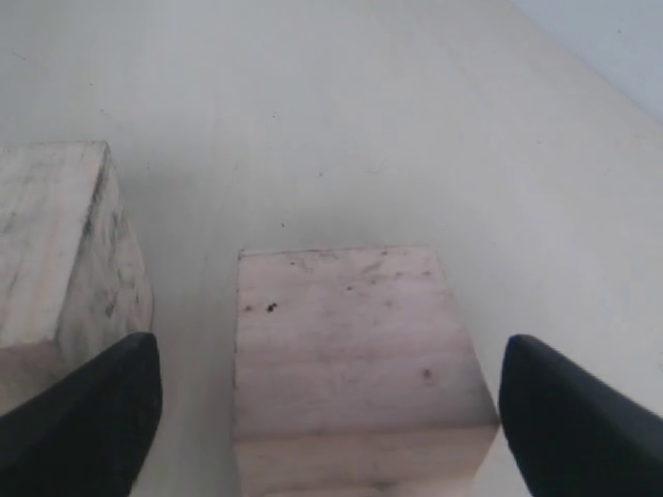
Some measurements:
(1) checking depth order, the point at (307, 32) or the point at (488, 443) nearer the camera?
Solution: That would be the point at (488, 443).
(2) is the point at (66, 262) behind the point at (617, 58) depth-wise
True or false?
Solution: False.
(3) Camera-to-point at (24, 247) range? Answer in inches. No need to be exact.
Solution: Somewhere near 5in.
(4) The point at (307, 32) from the point at (312, 436), distance? Answer in inches. No need to be exact.
Solution: Somewhere around 15in.
(5) dist the point at (357, 451) to the point at (488, 443)? Answer in inches. No need to be exact.
Solution: 1in
(6) What is the distance between the point at (617, 58) and the point at (66, 262), measured point to point? Answer in inches. No need to be exact.
Solution: The distance is about 15in.
